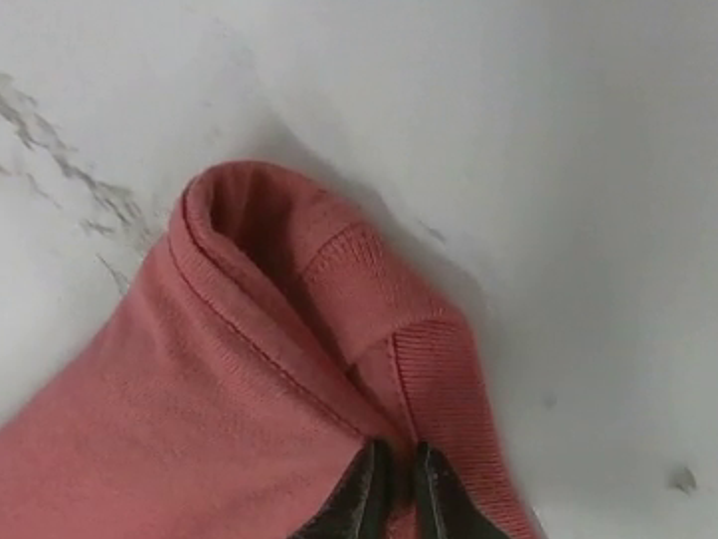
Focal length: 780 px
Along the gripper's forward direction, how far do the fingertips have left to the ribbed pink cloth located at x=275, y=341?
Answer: 1.6 cm
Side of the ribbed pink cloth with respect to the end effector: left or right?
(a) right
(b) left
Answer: b
